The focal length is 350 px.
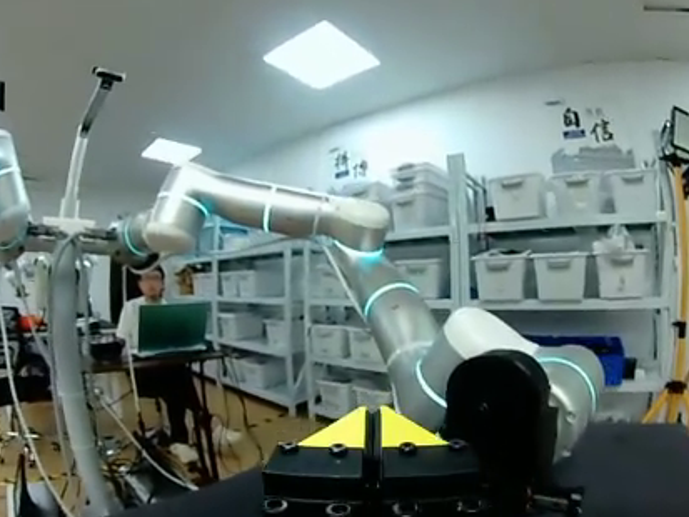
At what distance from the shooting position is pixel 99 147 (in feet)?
11.025

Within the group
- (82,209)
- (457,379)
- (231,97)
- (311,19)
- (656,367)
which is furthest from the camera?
(82,209)

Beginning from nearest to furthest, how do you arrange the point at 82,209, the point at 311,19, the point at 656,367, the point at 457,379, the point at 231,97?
the point at 457,379 < the point at 656,367 < the point at 311,19 < the point at 231,97 < the point at 82,209

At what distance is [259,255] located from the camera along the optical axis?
3.176 metres

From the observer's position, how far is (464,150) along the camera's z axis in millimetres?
2332

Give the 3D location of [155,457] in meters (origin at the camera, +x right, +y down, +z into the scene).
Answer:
(-1.123, 1.096, 1.571)

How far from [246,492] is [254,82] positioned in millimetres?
2833

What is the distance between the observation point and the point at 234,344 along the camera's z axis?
3.045m

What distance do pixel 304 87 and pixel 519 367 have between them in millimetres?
2871

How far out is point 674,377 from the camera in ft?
3.312

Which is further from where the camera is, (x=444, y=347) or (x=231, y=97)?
(x=231, y=97)

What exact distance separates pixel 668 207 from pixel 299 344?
2.498 meters

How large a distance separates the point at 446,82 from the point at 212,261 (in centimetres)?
278.3

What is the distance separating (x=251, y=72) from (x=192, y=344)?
6.585 feet

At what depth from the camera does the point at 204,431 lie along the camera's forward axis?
1.473 m

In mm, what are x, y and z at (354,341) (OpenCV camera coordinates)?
(57, 496, 2081)

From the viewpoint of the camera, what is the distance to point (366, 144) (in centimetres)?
294.1

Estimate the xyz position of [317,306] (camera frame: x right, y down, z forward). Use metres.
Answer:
(-0.191, 0.334, 2.477)

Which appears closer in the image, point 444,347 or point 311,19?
point 444,347

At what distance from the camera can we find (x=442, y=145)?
245.2 centimetres

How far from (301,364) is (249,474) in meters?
2.132

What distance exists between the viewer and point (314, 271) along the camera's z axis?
244.4 centimetres
